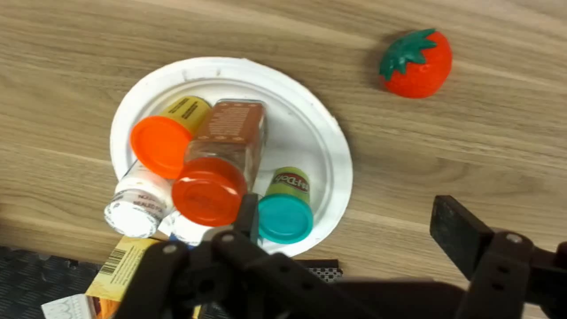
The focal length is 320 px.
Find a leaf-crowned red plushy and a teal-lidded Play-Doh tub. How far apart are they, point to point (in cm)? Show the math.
Leaf-crowned red plushy: pixel (418, 66), depth ≈ 20.1 cm
Teal-lidded Play-Doh tub: pixel (285, 217), depth ≈ 26.4 cm
Difference in the image plane ≈ 13.3 cm
Depth difference = 26.4 − 20.1 = 6.3 cm
Distance = √(difference in the image plane² + depth difference²) = √(13.3² + 6.3²) = 14.7 cm
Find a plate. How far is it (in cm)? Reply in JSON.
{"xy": [305, 138], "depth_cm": 28.2}
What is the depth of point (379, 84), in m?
0.252
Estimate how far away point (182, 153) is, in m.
0.227
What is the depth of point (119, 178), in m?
0.307
